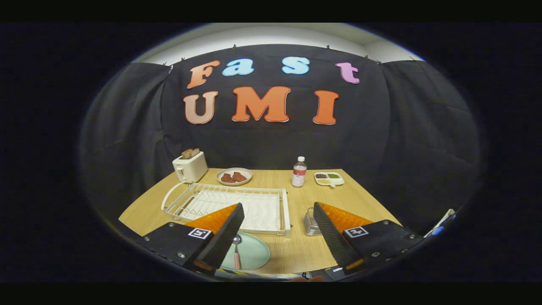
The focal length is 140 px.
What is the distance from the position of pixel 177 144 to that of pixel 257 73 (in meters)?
0.818

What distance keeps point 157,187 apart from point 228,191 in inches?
17.43

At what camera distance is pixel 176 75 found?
63.7cm

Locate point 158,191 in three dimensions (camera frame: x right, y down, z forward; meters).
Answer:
(-0.615, 0.205, 0.525)

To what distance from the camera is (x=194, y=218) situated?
0.405m

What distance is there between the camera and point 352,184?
664 millimetres

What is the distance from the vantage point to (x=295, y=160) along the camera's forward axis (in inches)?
34.82

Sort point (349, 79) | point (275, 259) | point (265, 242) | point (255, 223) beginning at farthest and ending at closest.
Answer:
point (349, 79)
point (255, 223)
point (265, 242)
point (275, 259)

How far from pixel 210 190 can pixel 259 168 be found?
393 mm

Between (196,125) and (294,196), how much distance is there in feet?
2.628

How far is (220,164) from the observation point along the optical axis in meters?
0.924

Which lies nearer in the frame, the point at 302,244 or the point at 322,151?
the point at 302,244

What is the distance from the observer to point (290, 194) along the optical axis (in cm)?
60.2

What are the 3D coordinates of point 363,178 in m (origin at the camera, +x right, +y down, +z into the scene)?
(0.697, 0.178, 0.906)

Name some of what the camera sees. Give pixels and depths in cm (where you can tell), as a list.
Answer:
- white toaster [190, 166]: 59.6 cm
- water bottle [299, 172]
- wooden table [364, 199]: 53.2 cm
- white wire dish rack [228, 203]
- small wire basket [311, 222]
- pale green plate [253, 253]: 28.1 cm

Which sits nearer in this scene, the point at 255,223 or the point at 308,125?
the point at 255,223

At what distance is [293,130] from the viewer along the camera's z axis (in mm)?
808

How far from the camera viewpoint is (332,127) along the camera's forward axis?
787 millimetres
